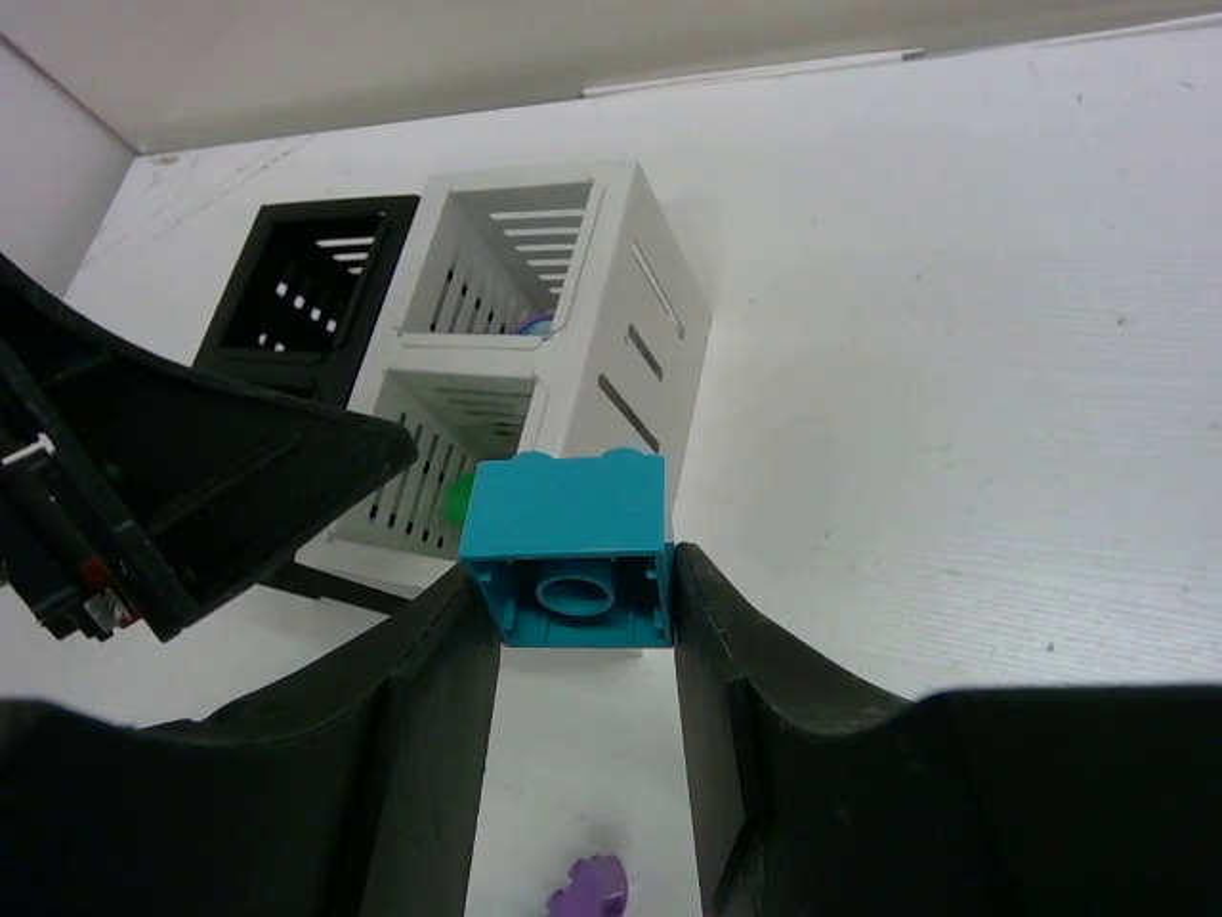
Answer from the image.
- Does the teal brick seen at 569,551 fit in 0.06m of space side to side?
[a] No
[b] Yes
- b
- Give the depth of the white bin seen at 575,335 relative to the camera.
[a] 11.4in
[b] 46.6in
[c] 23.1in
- a
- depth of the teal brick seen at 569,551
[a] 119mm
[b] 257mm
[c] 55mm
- a
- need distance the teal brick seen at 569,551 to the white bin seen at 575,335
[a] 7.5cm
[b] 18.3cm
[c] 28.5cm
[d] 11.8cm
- b
